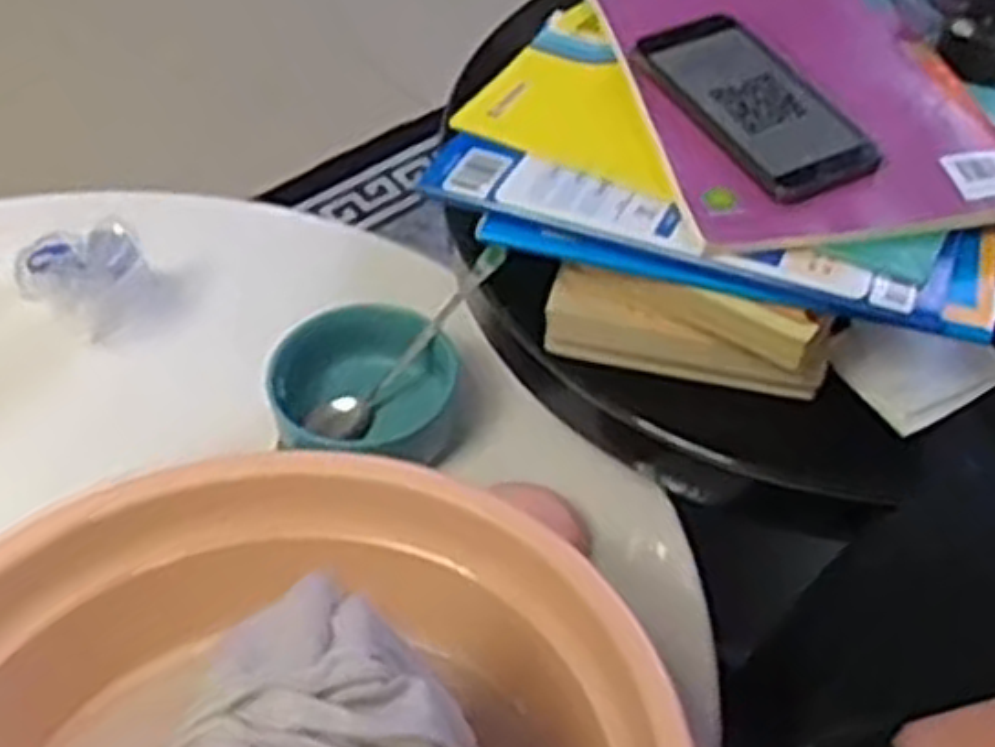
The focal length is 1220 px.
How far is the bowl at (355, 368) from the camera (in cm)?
77.0
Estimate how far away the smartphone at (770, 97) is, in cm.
73.6
